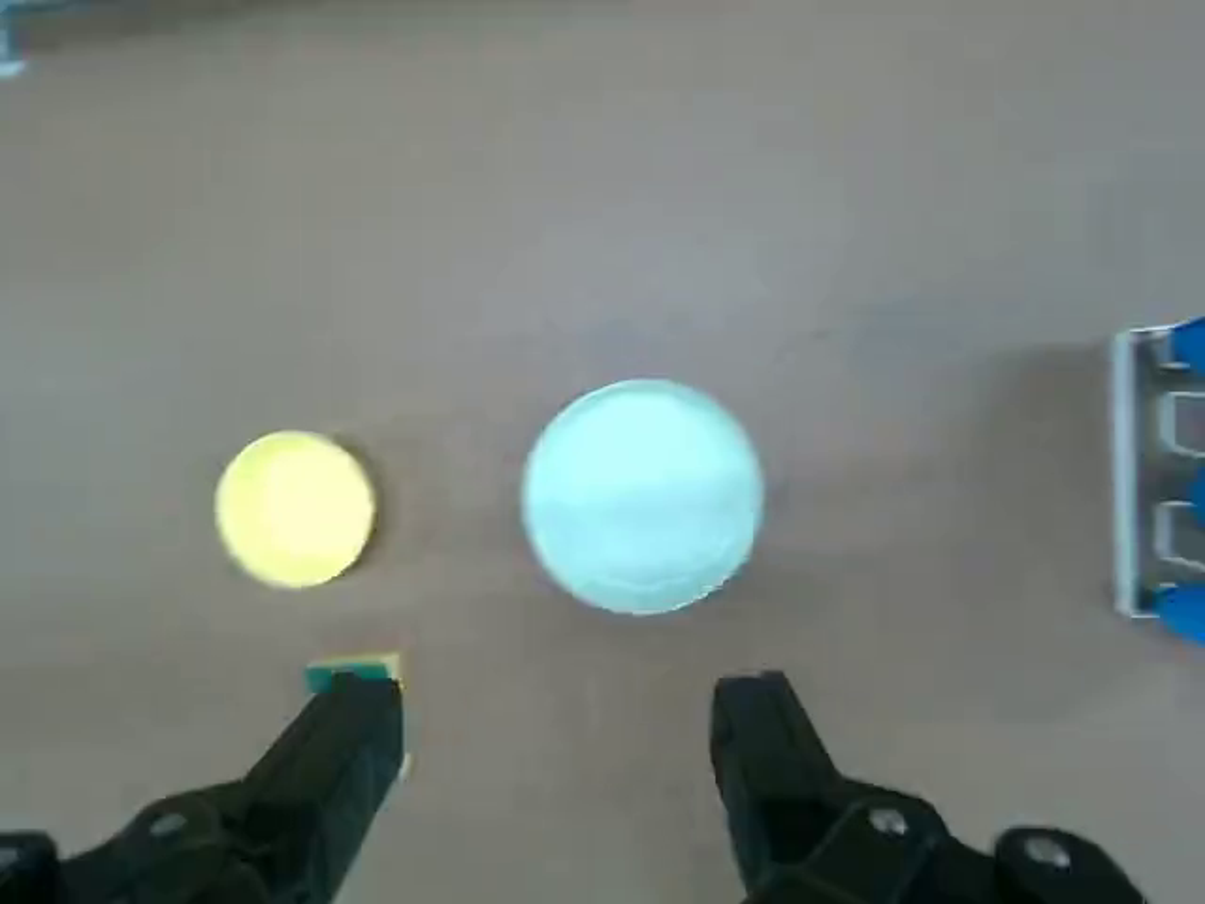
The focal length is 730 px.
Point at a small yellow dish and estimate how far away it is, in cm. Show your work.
Pixel: (294, 503)
Opposite edges: (240, 564), (349, 455)
Size in pixels = √((349 - 240)² + (564 - 455)²) = 154 px
True size ≈ 11.7 cm
Depth = focal length × true size / size in pixels = 730 × 11.7 / 154 = 55.5 cm
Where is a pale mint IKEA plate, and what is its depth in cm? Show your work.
Pixel: (642, 479)
Opposite edges: (522, 498), (763, 498)
Size in pixels = 763 - 522 = 241 px
True size ≈ 18.8 cm
Depth = focal length × true size / size in pixels = 730 × 18.8 / 241 = 56.9 cm
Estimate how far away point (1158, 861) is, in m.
0.60
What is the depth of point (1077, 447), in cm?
57.0
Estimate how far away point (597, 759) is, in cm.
61.2
